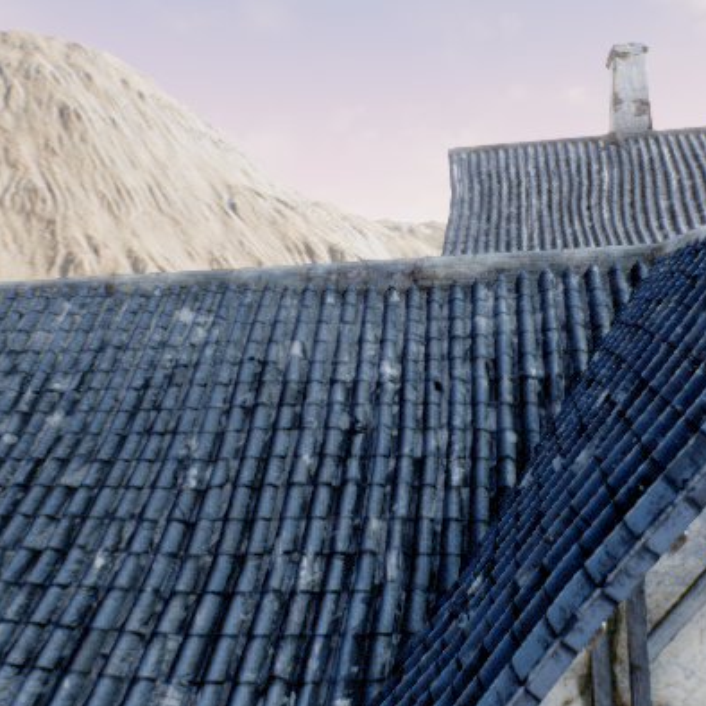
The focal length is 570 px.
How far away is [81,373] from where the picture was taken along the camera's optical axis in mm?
5245

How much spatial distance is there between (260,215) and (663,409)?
78771 mm

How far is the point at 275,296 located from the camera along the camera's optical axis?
17.1 feet

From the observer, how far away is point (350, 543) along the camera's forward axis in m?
3.89

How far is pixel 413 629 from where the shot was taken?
3476 mm

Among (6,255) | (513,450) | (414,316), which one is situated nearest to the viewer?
(513,450)

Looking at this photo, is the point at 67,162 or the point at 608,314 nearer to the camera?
the point at 608,314

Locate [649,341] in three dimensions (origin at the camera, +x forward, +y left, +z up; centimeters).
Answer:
(280, -155, 6)

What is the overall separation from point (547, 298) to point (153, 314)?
3455 mm

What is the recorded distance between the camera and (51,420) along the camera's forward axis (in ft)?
16.7

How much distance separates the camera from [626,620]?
2.55 metres

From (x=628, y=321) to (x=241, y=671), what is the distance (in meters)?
3.08

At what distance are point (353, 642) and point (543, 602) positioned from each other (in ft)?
5.97

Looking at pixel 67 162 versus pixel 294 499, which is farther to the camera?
pixel 67 162

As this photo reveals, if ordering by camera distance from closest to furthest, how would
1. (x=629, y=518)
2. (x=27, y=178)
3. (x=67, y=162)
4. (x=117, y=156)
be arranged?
1. (x=629, y=518)
2. (x=27, y=178)
3. (x=67, y=162)
4. (x=117, y=156)

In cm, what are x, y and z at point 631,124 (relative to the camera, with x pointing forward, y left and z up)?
(1305, -704, 577)

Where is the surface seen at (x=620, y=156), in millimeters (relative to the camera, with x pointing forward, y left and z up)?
(12677, -6517, 4764)

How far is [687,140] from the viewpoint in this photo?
12444mm

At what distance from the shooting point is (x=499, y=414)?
3990mm

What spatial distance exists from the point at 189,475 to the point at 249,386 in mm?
756

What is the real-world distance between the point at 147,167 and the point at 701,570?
3166 inches

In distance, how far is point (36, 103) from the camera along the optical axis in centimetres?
7418
